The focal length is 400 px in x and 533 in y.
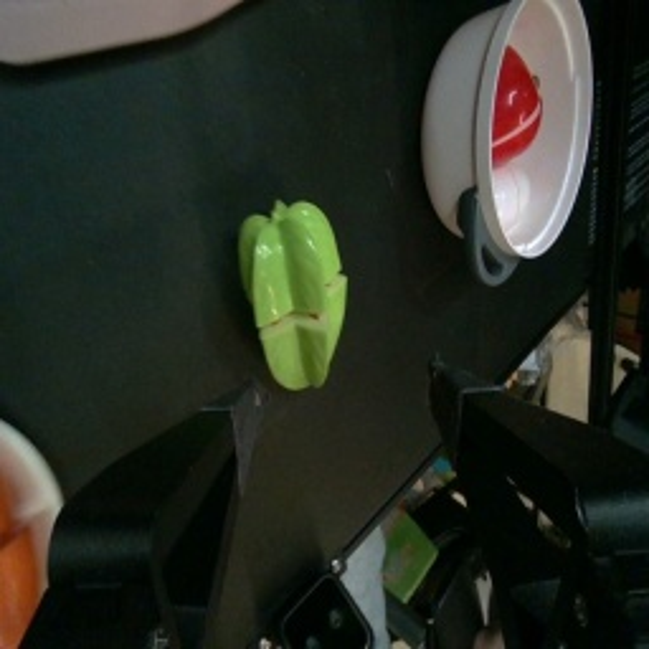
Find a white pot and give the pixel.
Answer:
(566, 153)

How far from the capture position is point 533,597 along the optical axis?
3.89 inches

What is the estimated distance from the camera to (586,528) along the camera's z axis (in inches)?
2.78

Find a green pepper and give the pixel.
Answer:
[295, 295]
